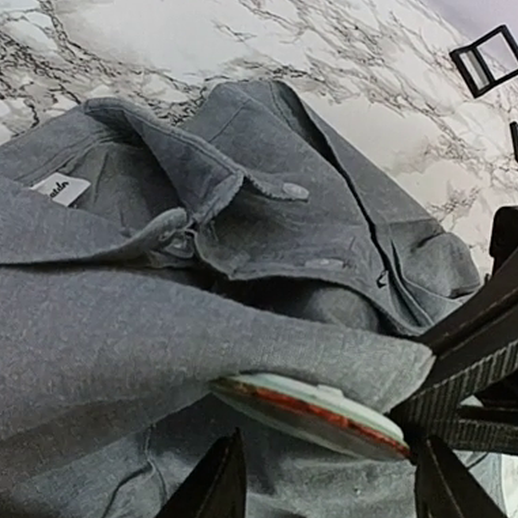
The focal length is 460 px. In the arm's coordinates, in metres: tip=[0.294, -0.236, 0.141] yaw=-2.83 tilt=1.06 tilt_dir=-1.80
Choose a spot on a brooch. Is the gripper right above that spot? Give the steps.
Brooch: at (310, 413)
Going straight down, the gripper lands at: (330, 456)
Gap right in the picture: about -0.013 m
Gap up in the picture: about 0.011 m
Picture right, in the arm's axes = (cos(yaw), sin(yaw)) = (cos(-2.83), sin(-2.83)) = (-0.952, -0.307)
Picture up, in the arm's axes = (-sin(yaw), cos(yaw)) = (0.307, -0.952)
Move = gap right * picture right + gap up * picture up = -0.013 * (-0.952, -0.307) + 0.011 * (0.307, -0.952) = (0.016, -0.006) m
Target = tip + move = (0.294, -0.236) + (0.016, -0.006) = (0.310, -0.242) m
Distance to move = sqrt(0.016^2 + (-0.006)^2) = 0.017 m
Lined up (within 0.02 m)? 0.017 < 0.02, so yes
